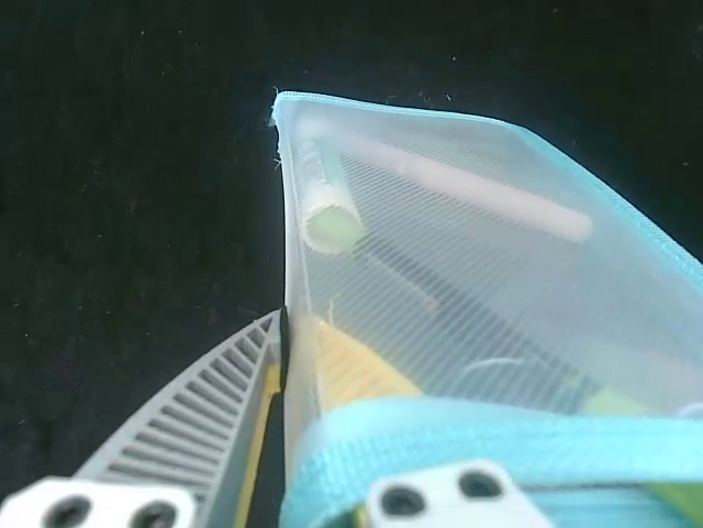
Q1. Using depth, how far is point (539, 22) from point (437, 21)?
A1. approximately 0.053 meters

Q2. What is the distance between the camera and point (33, 431)?
A2. approximately 0.271 meters

Q3. How far is point (292, 61) from me, looking through this camera?
A3. approximately 0.256 meters

Q4. What's the straight distance from point (292, 61) over to point (55, 310)?
A4. approximately 0.181 meters

Q5. From this vantage point, how far off is point (270, 81)?
A5. approximately 0.256 meters

Q6. Point (437, 21) is how far from the camera?
A6. approximately 0.256 meters

Q7. Compute the depth of point (539, 22) in camera coordinates.
A7. approximately 0.258 meters

Q8. Point (167, 332) is how far from the camera?
A8. approximately 0.268 meters

